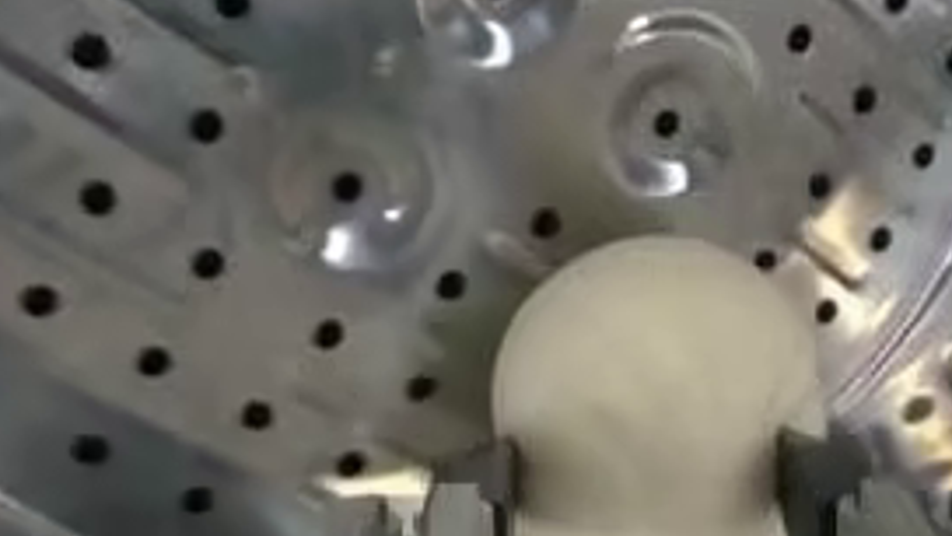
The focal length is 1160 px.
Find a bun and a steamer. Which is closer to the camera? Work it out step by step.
Bun: at (656, 397), depth ≈ 23.4 cm
Steamer: at (99, 64), depth ≈ 21.2 cm
Comparison: 21.2 < 23.4
Closer to the camera: steamer
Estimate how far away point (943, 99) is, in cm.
27.9
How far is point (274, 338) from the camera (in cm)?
23.7
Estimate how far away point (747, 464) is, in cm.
23.4
